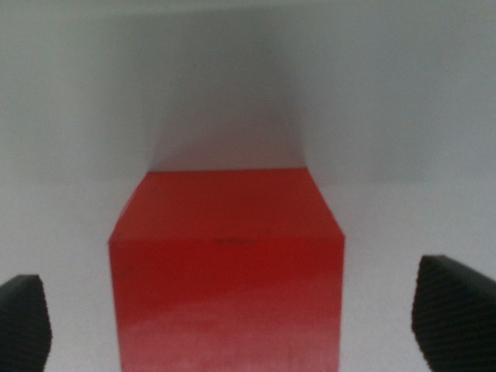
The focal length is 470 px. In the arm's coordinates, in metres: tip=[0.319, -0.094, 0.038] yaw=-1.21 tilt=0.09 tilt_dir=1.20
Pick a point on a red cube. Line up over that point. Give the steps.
Red cube: pixel (225, 257)
Going straight down, the gripper lands at: (229, 300)
Offset right in the picture ~ 0.000 m
Offset up in the picture ~ 0.018 m
Picture right, in the arm's axes = (cos(yaw), sin(yaw)) = (cos(-1.21), sin(-1.21)) = (0.353, -0.936)
Picture up, in the arm's axes = (-sin(yaw), cos(yaw)) = (0.936, 0.353)
Move = offset right * picture right + offset up * picture up = 0.000 * (0.353, -0.936) + 0.018 * (0.936, 0.353) = (0.017, 0.006) m
Target = tip + move = (0.319, -0.094) + (0.017, 0.006) = (0.336, -0.088) m
Length of the move = sqrt(0.017**2 + 0.006**2) = 0.018 m
Lined up before the move (within 0.02 m)? 0.018 < 0.02, so yes
